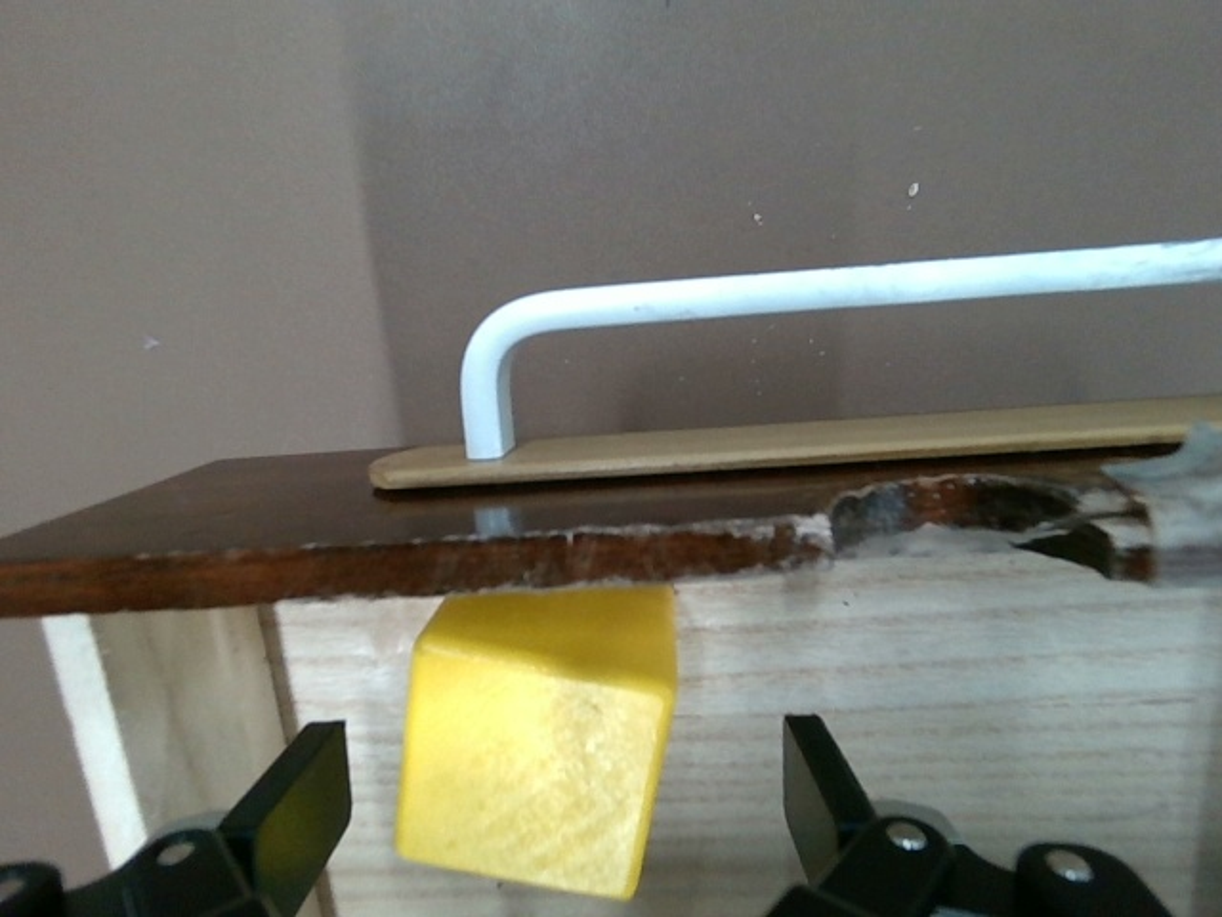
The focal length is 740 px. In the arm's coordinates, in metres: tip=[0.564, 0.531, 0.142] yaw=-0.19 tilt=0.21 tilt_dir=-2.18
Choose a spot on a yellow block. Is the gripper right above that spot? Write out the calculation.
Yellow block: pixel (543, 740)
Where the gripper would land: (567, 730)
Offset right in the image ≈ 0.000 m
Offset up in the image ≈ 0.017 m
Image right, in the arm's axes = (cos(yaw), sin(yaw)) = (cos(-0.19), sin(-0.19)) = (0.982, -0.189)
Image up, in the arm's axes = (-sin(yaw), cos(yaw)) = (0.189, 0.982)
Move = offset right · image right + offset up · image up = 0.000 · (0.982, -0.189) + 0.017 · (0.189, 0.982) = (0.003, 0.017) m
Goal = tip + move = (0.564, 0.531) + (0.003, 0.017) = (0.567, 0.548) m
Length of the move = √(0.003² + 0.017²) = 0.017 m
Lined up (within 0.02 m)? 0.017 < 0.02, so yes
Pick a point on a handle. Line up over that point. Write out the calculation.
Handle: pixel (764, 297)
Where the gripper would land: (567, 730)
Offset right in the image ≈ 0.038 m
Offset up in the image ≈ 0.094 m
Image right, in the arm's axes = (cos(yaw), sin(yaw)) = (cos(-0.19), sin(-0.19)) = (0.982, -0.189)
Image up, in the arm's axes = (-sin(yaw), cos(yaw)) = (0.189, 0.982)
Move = offset right · image right + offset up · image up = 0.038 · (0.982, -0.189) + 0.094 · (0.189, 0.982) = (0.055, 0.085) m
Goal = tip + move = (0.564, 0.531) + (0.055, 0.085) = (0.619, 0.616) m
Length of the move = √(0.055² + 0.085²) = 0.101 m
Already lined up (within 0.02 m)? 0.101 ≥ 0.02, so no
